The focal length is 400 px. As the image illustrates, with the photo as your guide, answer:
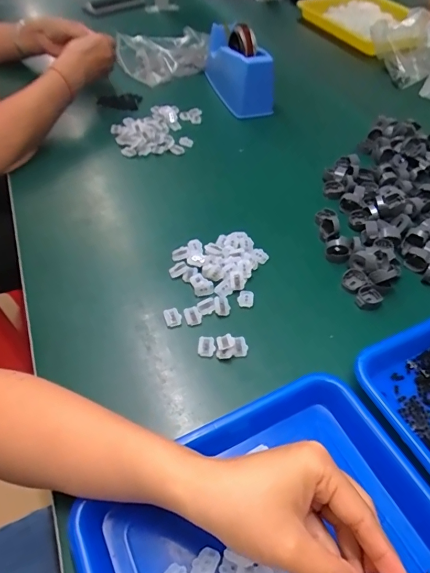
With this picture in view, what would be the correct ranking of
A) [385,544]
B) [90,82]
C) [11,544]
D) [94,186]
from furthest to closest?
[90,82]
[94,186]
[11,544]
[385,544]

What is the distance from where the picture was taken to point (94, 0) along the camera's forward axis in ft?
3.458

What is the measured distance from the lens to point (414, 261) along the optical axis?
48.7 centimetres

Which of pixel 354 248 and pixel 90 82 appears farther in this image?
pixel 90 82

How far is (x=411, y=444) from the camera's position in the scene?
13.47 inches

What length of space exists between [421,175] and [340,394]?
15.26 inches

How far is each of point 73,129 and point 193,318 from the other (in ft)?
1.464

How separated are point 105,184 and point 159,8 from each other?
0.703 meters

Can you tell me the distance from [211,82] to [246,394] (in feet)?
2.084

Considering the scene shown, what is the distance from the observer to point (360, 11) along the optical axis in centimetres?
101.9

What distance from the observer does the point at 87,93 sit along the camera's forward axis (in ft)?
2.222

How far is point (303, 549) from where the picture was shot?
219mm

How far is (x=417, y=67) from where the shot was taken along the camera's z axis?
0.832 m

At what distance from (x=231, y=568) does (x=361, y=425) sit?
0.502 ft

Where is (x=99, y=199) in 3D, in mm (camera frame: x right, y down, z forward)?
(-158, -119, 553)

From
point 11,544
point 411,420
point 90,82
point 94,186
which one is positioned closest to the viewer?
point 411,420

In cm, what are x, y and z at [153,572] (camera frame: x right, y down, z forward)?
(-4.3, 20.2, 28.4)

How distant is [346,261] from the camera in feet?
1.594

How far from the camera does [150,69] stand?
81.0 cm

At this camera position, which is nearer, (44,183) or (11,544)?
(11,544)

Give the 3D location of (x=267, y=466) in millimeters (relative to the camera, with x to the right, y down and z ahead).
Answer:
(31, 108, 241)

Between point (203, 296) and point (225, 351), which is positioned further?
point (203, 296)

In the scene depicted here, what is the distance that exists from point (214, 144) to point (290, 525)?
55.6cm
